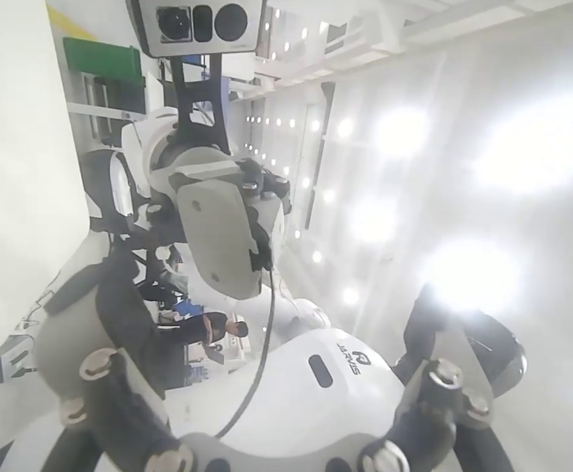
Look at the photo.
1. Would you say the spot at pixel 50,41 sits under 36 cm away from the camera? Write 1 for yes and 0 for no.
0
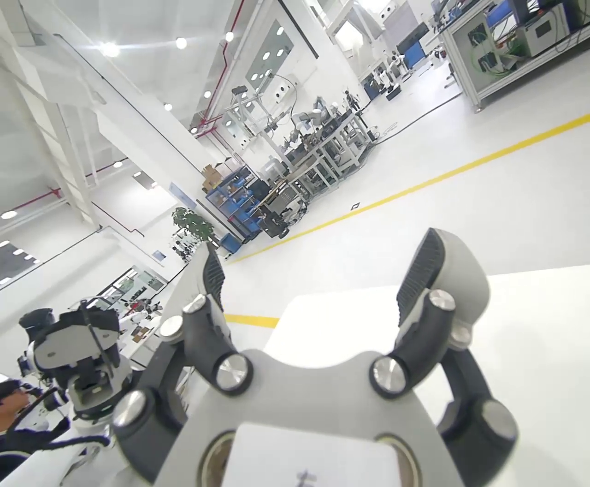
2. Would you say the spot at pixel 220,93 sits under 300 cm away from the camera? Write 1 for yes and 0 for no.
0
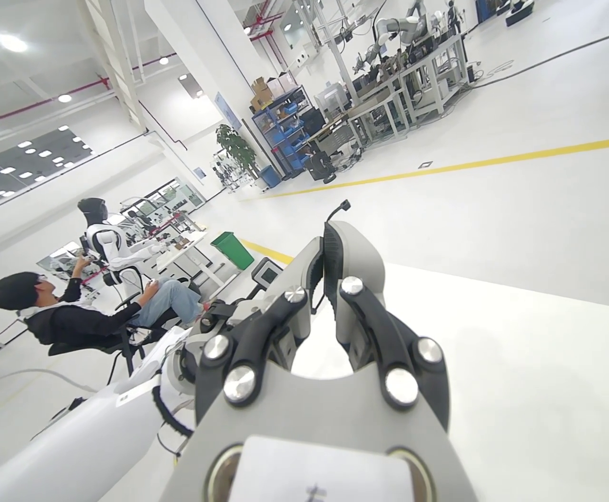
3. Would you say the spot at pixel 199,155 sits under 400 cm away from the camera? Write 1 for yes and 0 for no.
0
